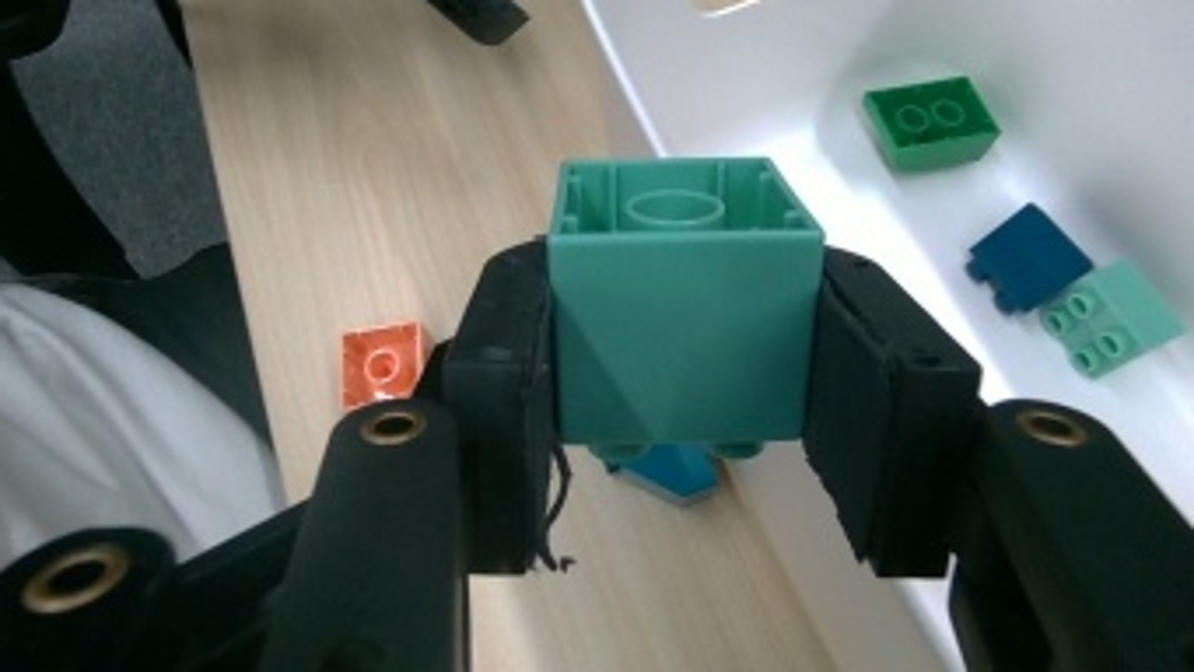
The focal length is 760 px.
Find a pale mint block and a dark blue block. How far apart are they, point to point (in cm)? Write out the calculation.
Pale mint block: at (1111, 316), depth ≈ 26.3 cm
Dark blue block: at (1027, 257), depth ≈ 28.4 cm
Gap in the image plane ≈ 2.7 cm
Depth gap = 28.4 - 26.3 = 2.1 cm
Total distance = sqrt(gap in the image plane^2 + depth gap^2) = sqrt(2.7^2 + 2.1^2) = 3.4 cm
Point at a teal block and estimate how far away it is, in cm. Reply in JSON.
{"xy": [684, 292], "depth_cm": 9.0}
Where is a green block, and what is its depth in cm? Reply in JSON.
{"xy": [929, 120], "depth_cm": 31.6}
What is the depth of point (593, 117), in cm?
35.7
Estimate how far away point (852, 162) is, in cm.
33.1
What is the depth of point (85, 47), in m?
1.231
